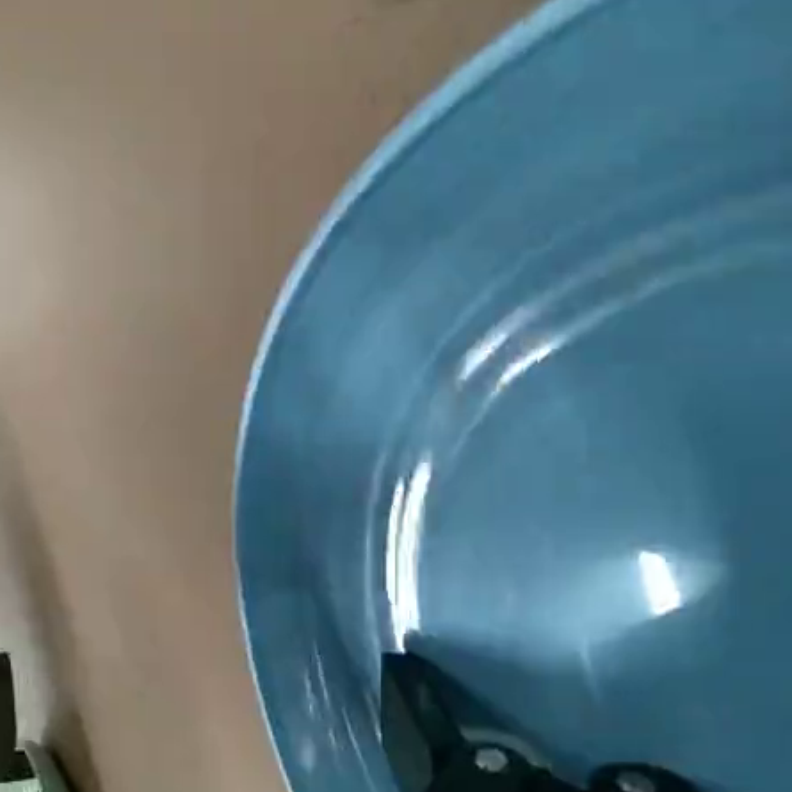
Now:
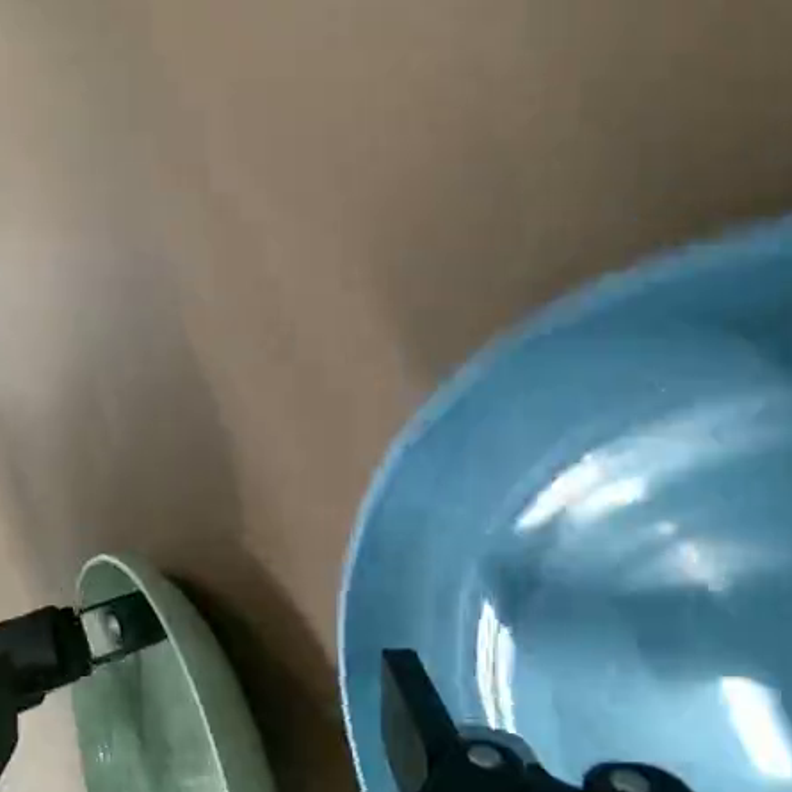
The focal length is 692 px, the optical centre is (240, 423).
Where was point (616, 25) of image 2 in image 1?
[191, 188]
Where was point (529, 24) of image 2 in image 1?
[161, 172]
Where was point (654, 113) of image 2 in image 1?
[209, 245]
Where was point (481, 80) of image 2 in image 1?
[147, 199]
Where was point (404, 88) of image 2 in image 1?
[116, 190]
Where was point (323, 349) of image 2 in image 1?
[98, 355]
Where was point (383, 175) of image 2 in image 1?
[113, 244]
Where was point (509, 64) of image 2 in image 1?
[156, 194]
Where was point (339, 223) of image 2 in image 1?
[97, 270]
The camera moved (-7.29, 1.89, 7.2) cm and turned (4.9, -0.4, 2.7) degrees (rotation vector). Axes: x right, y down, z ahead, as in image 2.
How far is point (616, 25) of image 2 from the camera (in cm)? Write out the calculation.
Match in image 1: (191, 188)
Lens distortion: small
Corrected for the turn = (191, 188) rotated by (-4.9, 0.4, -2.7) degrees = (188, 255)
Disparity in x = 188 − 616 = -428 px
Pixels from centre = 188 − 240 = -52 px
Depth = (focal length × move right − pixels from centre × move ahead) ÷ disparity = (692 × (-7.29) − (-52) × 7.2) ÷ (-428) = (-5044.68 − (-374.4)) ÷ (-428) = -4670.28 ÷ (-428) = 10.9 cm
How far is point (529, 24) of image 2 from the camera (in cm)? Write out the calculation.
Match in image 1: (161, 172)
Lens distortion: small
Corrected for the turn = (161, 172) rotated by (-4.9, 0.4, -2.7) degrees = (158, 241)
Disparity in x = 158 − 529 = -371 px
Pixels from centre = 158 − 240 = -82 px
Depth = (focal length × move right − pixels from centre × move ahead) ÷ disparity = (692 × (-7.29) − (-82) × 7.2) ÷ (-371) = (-5044.68 − (-590.4)) ÷ (-371) = -4454.28 ÷ (-371) = 12.0 cm
